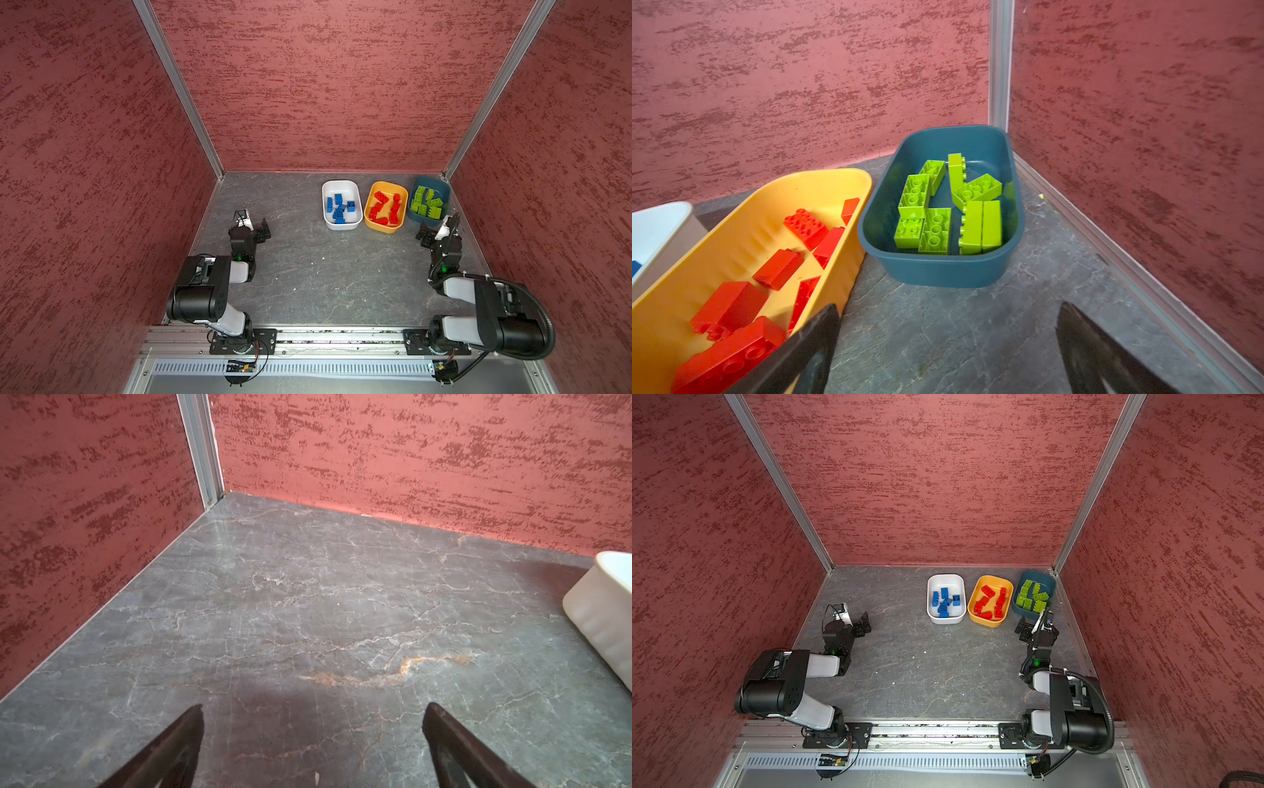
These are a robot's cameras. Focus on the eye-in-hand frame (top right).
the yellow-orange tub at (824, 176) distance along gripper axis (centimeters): 23
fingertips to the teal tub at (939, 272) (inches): 4
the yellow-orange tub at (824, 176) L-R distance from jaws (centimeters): left by 17
